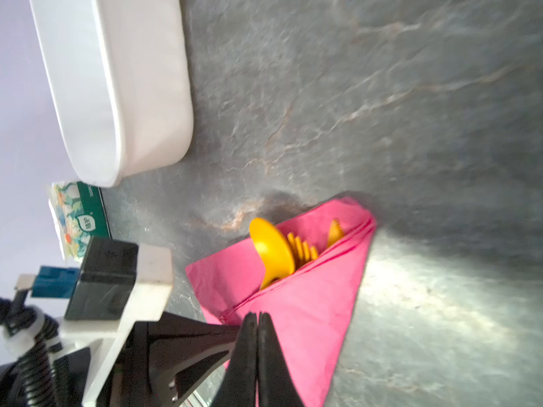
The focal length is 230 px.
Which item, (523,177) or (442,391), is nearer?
(523,177)

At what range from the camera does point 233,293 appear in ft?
0.67

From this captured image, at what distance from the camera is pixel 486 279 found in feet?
0.33

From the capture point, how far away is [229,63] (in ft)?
0.50

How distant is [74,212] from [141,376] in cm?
34.9

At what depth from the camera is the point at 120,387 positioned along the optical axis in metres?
0.14

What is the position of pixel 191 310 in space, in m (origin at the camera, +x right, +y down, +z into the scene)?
(-0.097, 0.120, 0.271)

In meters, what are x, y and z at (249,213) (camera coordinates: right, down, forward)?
(-0.017, 0.007, 0.173)

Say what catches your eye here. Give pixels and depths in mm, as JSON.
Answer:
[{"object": "utensils", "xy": [293, 247], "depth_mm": 144}]

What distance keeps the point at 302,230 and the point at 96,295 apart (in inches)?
4.43

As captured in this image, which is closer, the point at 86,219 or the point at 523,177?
the point at 523,177

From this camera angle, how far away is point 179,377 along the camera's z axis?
185 millimetres

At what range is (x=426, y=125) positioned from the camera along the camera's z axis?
0.322 feet

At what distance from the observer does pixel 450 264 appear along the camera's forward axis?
105mm

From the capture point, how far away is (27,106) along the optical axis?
0.41m

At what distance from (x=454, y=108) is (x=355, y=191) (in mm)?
49

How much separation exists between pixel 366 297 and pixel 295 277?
4.0cm
